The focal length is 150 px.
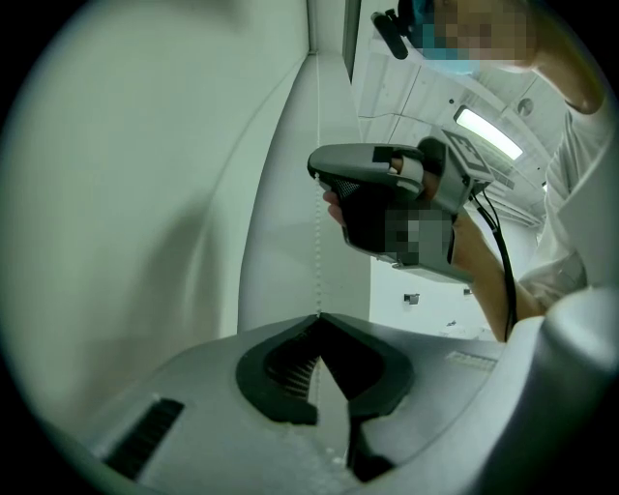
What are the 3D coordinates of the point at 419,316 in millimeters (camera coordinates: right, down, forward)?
(1349, 884, 1493)

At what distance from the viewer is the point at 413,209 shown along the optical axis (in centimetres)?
11.0

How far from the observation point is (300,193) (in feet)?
0.844

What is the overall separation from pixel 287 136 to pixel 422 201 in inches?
12.84

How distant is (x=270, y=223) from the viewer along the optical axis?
0.248 meters

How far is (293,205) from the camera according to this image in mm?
253

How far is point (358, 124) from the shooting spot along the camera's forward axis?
0.292 m

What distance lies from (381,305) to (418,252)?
70.38 inches

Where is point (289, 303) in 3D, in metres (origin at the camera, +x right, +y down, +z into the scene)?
(-0.035, 0.089, 0.219)

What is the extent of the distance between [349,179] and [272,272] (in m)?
0.179

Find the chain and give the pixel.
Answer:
(316, 242)

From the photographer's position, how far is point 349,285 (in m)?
0.218

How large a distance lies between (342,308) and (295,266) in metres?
0.099

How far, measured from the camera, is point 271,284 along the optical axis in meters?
0.227

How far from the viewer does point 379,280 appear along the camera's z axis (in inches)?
64.75

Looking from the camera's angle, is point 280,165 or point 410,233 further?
point 280,165

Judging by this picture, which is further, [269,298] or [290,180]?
[290,180]

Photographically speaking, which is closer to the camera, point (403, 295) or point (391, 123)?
point (391, 123)
